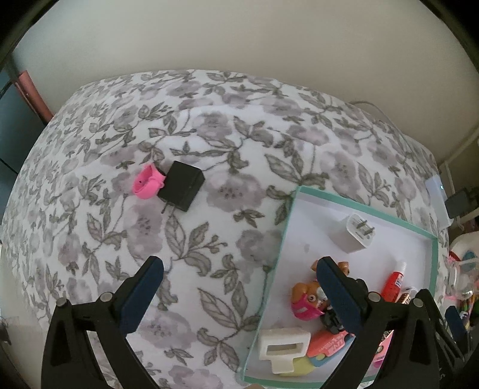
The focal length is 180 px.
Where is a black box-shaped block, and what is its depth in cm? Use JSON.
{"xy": [183, 181], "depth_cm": 21.1}
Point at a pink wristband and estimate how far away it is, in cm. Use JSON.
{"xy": [147, 184], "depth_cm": 19.5}
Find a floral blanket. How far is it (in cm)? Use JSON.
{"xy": [82, 189], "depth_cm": 23.7}
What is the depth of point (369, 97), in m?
0.30
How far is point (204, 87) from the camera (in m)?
0.32
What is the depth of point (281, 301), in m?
0.18
